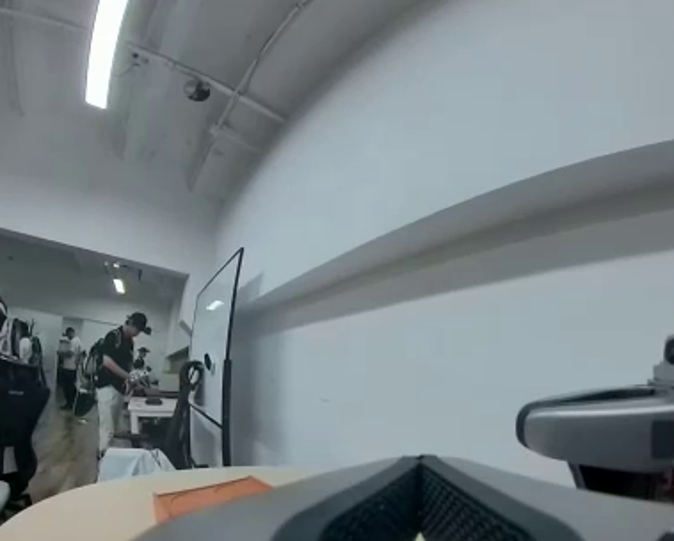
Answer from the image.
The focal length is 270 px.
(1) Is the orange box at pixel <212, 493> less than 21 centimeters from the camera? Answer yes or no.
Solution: No.
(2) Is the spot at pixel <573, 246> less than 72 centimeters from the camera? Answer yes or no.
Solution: Yes.
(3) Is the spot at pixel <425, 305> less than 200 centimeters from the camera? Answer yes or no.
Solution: Yes.
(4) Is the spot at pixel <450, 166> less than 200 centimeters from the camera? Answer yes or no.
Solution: Yes.
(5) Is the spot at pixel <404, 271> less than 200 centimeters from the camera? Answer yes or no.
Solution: Yes.
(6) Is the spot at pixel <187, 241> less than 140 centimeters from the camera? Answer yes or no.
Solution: No.
